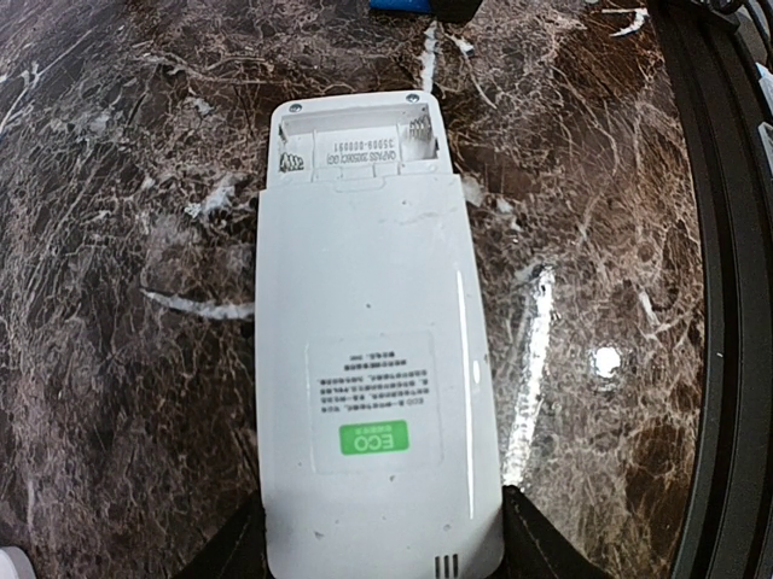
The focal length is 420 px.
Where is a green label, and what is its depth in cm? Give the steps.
Location: (377, 437)
Endpoints: (341, 440), (407, 435)
Size in the image = √((407 - 341)² + (440 - 435)²) = 66 px
True size ≈ 1.4 cm
Depth = focal length · true size / size in the image = 420 · 1.4 / 66 = 8.9 cm
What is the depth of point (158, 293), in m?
0.116
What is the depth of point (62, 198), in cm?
12.9
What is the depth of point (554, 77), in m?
0.142
